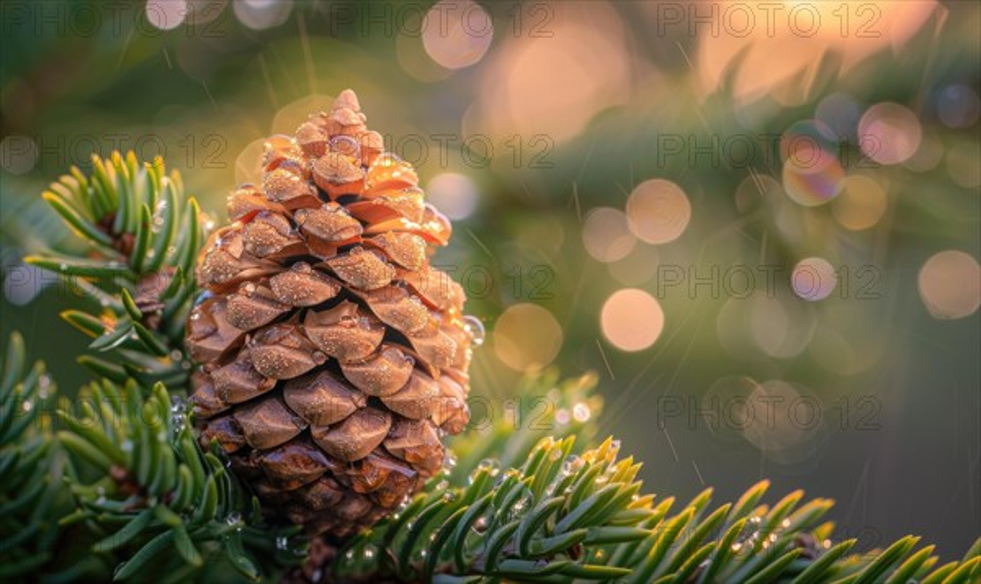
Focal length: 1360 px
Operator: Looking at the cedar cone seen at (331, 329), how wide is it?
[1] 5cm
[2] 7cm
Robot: 1
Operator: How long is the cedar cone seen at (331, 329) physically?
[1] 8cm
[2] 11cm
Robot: 1
